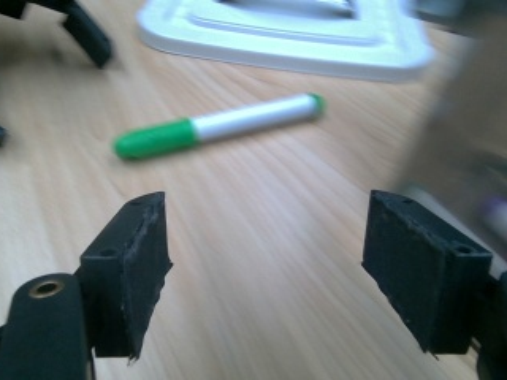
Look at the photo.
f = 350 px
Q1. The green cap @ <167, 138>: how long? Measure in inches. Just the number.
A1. 1.8

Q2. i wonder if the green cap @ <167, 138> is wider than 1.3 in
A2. no

